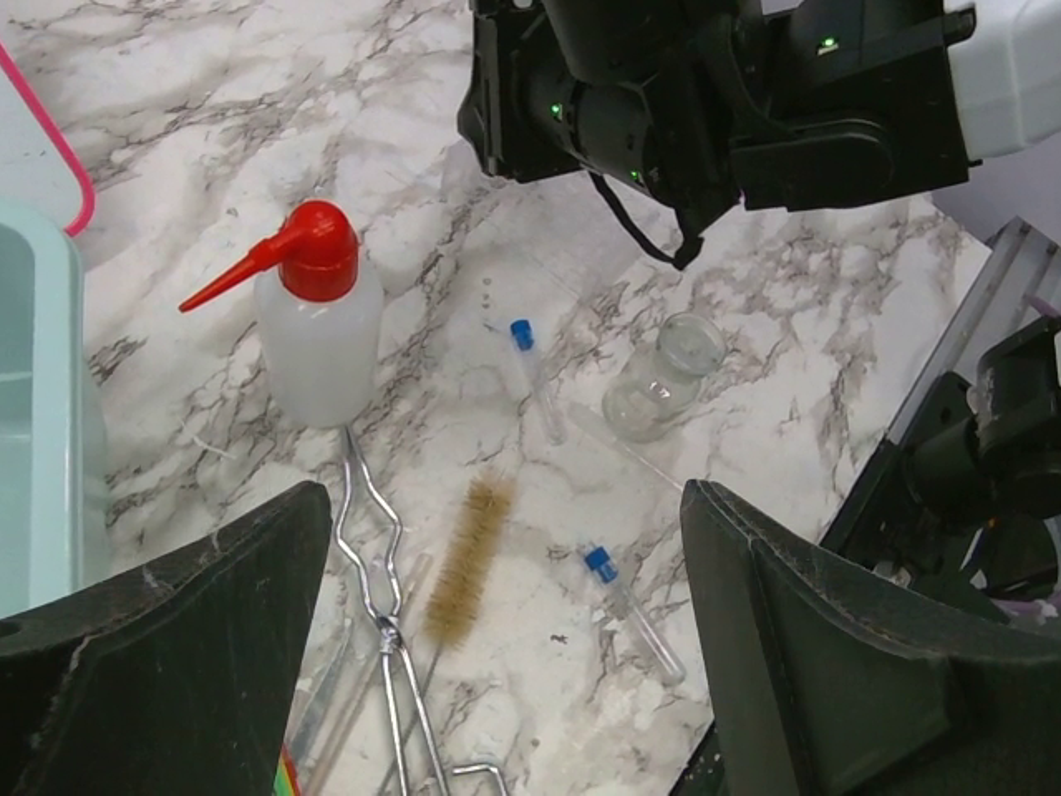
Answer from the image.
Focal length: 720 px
> What width must the gripper clear to close on the bottle @ [657, 388] in millimetres? Answer in JSON.
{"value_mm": 43}
> In this picture, how far from the camera is the blue cap @ [519, 327] in millimetres? Answer in JSON.
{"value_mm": 460}
> Checking: how far is the brown bristle brush @ [451, 609] from my camera right now in millimetres? Answer in JSON.
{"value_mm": 376}
> How far into the scene is the bottle @ [657, 388], counting from the camera in millimetres? Answer in JSON.
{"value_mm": 403}
